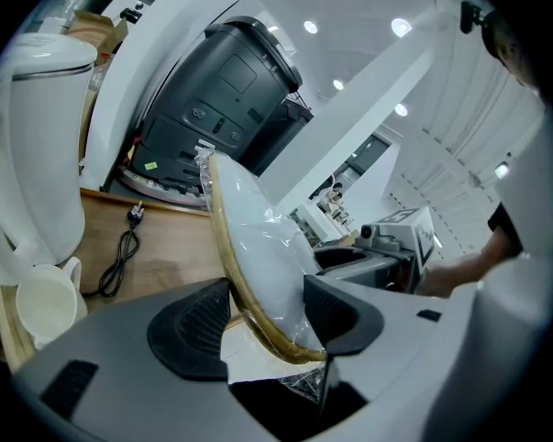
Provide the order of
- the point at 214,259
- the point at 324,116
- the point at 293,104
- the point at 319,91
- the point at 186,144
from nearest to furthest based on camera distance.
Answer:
the point at 214,259 → the point at 186,144 → the point at 324,116 → the point at 293,104 → the point at 319,91

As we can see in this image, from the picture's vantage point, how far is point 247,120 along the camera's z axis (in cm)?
61.7

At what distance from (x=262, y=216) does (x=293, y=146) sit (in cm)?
74.7

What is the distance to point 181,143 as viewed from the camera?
20.09 inches

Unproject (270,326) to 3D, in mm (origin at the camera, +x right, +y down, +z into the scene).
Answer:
(-3, 70, 79)

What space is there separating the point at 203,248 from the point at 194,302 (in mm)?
284

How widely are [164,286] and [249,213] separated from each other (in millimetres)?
228

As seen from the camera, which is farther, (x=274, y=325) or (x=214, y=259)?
(x=214, y=259)

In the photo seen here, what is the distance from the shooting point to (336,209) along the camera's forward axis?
3.268m

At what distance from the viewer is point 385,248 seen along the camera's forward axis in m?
0.148

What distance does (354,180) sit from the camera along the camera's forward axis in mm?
5214

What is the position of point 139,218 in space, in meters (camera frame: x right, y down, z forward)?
(-0.269, -0.001, 0.201)

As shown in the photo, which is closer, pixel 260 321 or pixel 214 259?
pixel 260 321

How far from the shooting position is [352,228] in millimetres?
4814

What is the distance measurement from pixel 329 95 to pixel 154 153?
666.5 cm

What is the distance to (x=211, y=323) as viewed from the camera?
0.215 ft

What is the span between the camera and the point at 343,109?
0.572m

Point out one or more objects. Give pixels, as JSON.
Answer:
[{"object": "power cord", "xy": [124, 253]}]
